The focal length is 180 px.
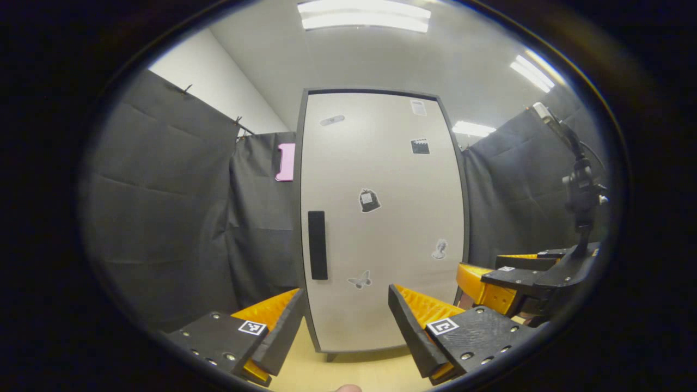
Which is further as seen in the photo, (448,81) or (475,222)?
(448,81)

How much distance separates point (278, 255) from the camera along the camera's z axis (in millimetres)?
948

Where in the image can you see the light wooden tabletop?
[354, 371]

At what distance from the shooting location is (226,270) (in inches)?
32.15

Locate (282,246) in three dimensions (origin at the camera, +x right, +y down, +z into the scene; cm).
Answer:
(-39.2, 33.2, 97.2)

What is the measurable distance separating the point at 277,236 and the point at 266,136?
0.89 meters

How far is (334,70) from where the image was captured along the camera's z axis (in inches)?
64.26

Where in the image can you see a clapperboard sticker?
(420, 145)

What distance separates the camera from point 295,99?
2199 mm

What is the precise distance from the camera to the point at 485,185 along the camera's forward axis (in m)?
0.83

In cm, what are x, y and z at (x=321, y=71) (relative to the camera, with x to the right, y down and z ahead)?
(-33.6, -185.1, 163.2)

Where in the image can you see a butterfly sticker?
(360, 282)

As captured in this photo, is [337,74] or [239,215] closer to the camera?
[239,215]

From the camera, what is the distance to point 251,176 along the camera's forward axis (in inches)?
42.68

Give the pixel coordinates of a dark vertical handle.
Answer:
[317, 245]

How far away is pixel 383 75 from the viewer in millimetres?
1680

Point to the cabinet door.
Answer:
[381, 218]

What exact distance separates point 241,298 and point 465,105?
3661 mm

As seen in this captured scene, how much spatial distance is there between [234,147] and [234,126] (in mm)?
215

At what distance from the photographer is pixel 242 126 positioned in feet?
3.99

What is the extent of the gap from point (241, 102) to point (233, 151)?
45.57 inches

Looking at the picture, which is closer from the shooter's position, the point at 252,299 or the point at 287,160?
the point at 252,299
